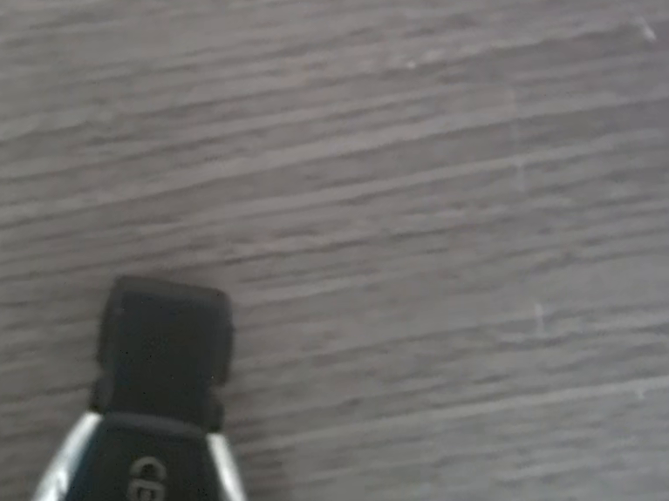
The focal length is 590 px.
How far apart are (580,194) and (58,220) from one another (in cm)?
8.9

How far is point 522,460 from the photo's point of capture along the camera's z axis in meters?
0.116

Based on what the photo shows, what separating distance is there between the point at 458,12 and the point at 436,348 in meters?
0.053

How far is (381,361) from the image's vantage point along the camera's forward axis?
0.354ft

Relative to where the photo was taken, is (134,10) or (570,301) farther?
(570,301)

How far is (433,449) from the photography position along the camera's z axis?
11.1 centimetres

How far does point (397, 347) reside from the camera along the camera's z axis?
4.28 inches

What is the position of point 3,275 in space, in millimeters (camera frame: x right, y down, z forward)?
(-55, 4, 88)

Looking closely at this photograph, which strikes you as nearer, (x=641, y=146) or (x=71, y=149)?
(x=71, y=149)

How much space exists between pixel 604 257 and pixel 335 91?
52 mm

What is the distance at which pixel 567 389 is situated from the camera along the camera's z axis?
0.118 m

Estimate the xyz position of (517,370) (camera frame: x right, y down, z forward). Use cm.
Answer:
(2.8, 1.9, 11.5)

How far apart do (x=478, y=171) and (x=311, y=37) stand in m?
0.035

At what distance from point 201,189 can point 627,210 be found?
72 mm

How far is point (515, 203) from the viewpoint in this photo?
0.113 meters

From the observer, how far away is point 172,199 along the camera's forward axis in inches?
3.77

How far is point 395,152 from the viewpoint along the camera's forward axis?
107mm

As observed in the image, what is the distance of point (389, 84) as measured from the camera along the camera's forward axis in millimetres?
106

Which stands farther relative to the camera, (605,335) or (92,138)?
(605,335)

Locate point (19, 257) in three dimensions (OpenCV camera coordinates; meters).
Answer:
(-0.052, 0.001, 0.088)
